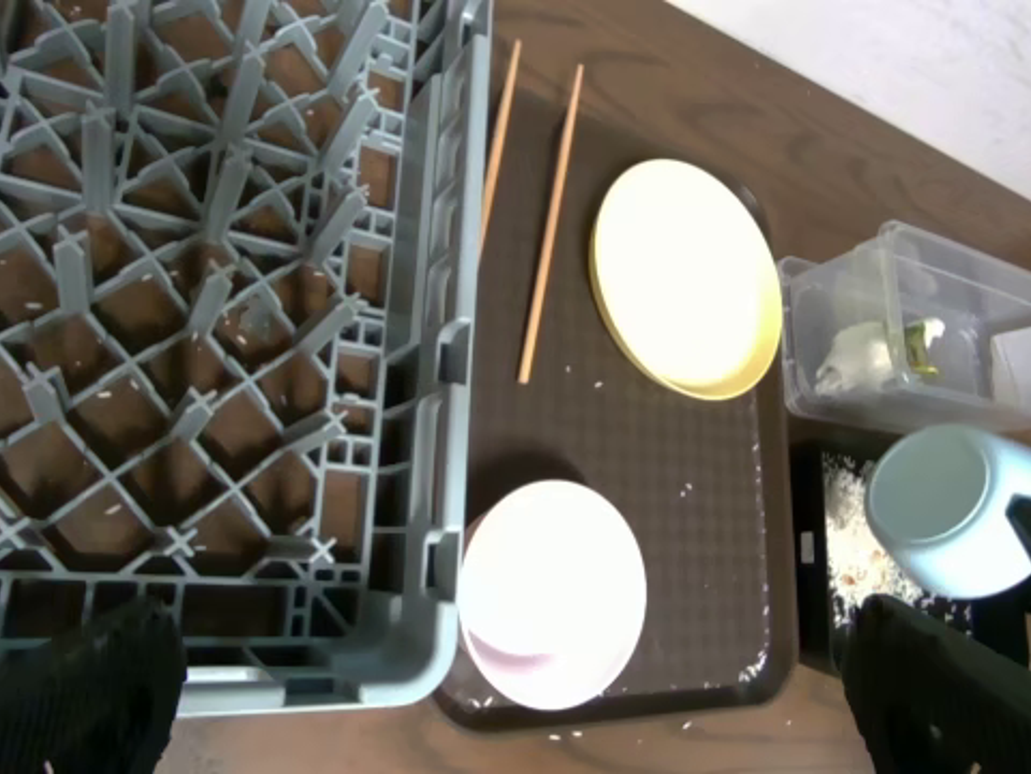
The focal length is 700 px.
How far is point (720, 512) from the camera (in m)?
0.508
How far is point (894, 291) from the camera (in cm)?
50.0
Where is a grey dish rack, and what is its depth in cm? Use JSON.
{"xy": [147, 190], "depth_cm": 34.7}
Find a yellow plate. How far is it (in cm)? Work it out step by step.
Pixel: (681, 265)
Edge pixels: (645, 162), (723, 399)
Span in pixels = √((723 - 645)² + (399 - 162)²) = 250 px
Actual span ≈ 18.4 cm
Depth = focal length × actual span / span in pixels = 700 × 18.4 / 250 = 51.5 cm
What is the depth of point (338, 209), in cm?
33.3
